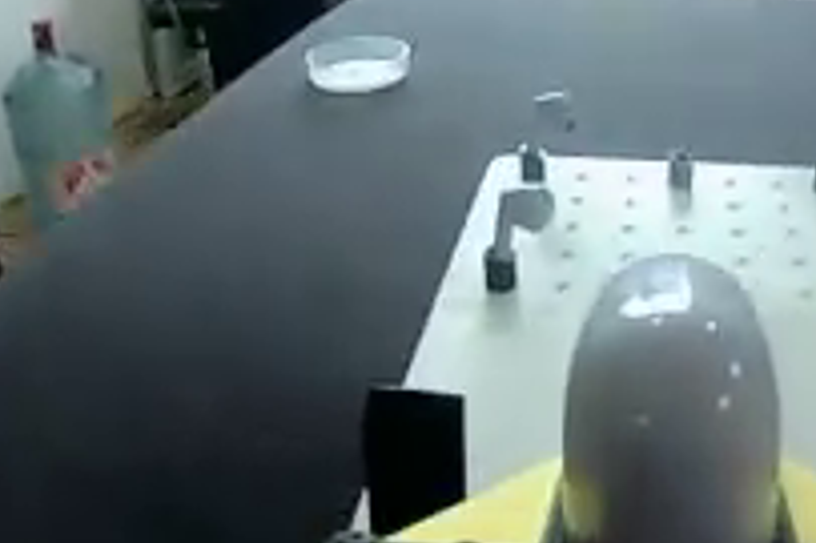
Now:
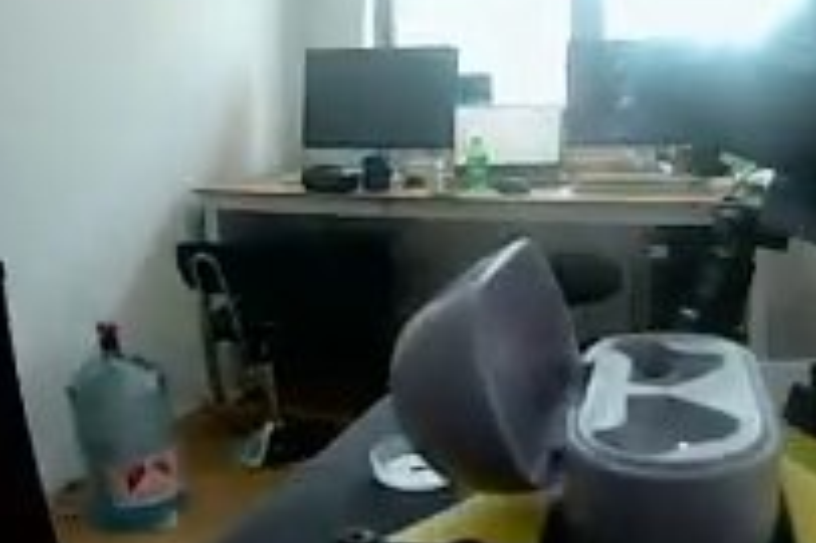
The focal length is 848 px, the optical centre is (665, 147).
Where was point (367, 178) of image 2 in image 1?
out of view
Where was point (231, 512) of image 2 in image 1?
hidden
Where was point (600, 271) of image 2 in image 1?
out of view
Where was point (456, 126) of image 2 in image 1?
out of view
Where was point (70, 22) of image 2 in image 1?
out of view
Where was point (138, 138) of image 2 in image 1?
out of view
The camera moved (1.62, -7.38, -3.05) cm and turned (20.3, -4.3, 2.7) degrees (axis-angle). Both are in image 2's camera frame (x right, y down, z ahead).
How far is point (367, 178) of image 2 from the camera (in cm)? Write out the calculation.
In image 1: out of view, so can't triangulate
Estimated depth ≈ 231.3 cm
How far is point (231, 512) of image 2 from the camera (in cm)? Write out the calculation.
In image 1: hidden, so can't triangulate
Estimated depth ≈ 174.1 cm
